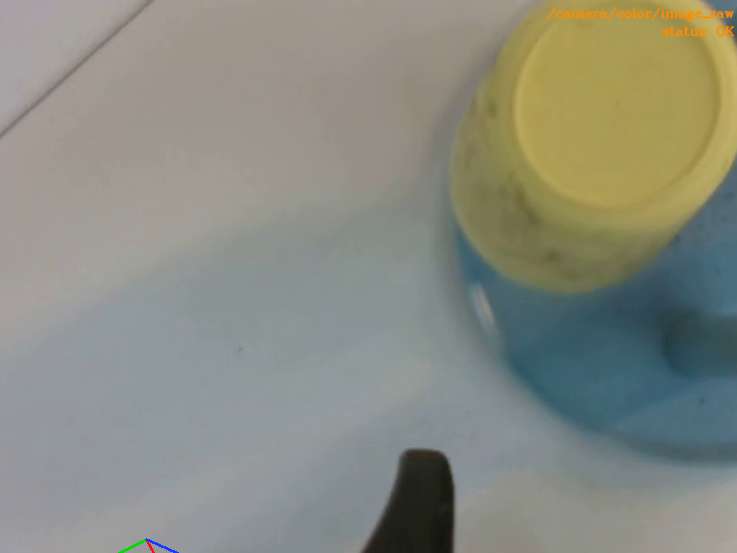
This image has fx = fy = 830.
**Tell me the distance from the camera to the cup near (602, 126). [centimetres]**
21.2 centimetres.

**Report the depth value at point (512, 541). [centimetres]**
33.0 centimetres.

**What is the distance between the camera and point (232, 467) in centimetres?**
34.6 centimetres.

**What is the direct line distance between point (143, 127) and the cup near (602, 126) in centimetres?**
21.3 centimetres.

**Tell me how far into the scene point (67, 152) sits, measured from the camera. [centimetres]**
36.0 centimetres.

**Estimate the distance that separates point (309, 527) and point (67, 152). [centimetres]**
18.8 centimetres.

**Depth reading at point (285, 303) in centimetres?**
34.7 centimetres.

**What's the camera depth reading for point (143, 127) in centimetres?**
35.7 centimetres.

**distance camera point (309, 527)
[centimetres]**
34.1 centimetres.

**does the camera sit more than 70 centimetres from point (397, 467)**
Nope.

